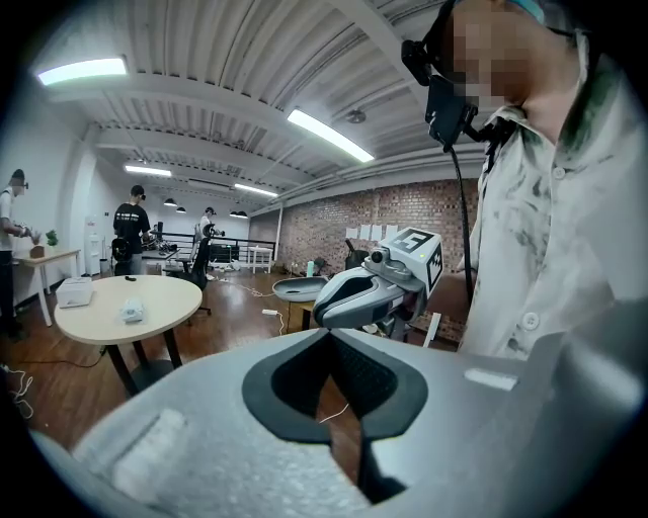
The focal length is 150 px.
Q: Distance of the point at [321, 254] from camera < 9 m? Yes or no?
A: Yes.
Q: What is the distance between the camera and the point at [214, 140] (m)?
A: Approximately 2.159 m.
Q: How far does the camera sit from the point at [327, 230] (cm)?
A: Approximately 365.3 cm.
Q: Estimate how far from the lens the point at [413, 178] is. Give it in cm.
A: Approximately 211.1 cm.
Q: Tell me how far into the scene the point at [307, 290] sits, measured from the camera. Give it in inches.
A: Approximately 46.2 in.
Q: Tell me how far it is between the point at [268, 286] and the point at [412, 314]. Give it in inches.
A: Approximately 140.1 in.
